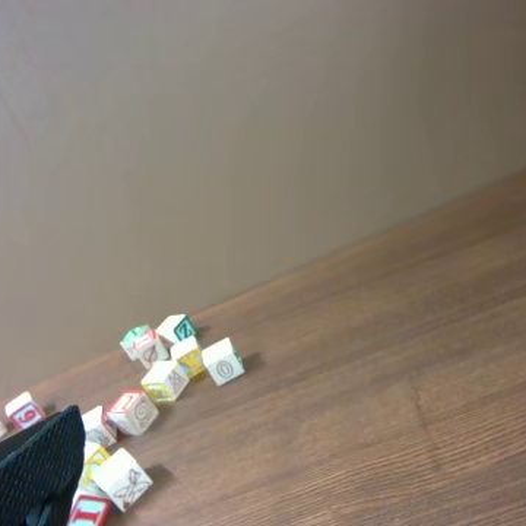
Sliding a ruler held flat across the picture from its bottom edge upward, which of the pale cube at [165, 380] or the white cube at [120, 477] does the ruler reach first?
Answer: The white cube
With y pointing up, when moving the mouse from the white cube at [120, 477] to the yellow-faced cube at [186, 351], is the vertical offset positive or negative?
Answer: Positive
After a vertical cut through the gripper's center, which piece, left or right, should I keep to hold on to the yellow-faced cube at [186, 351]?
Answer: Left
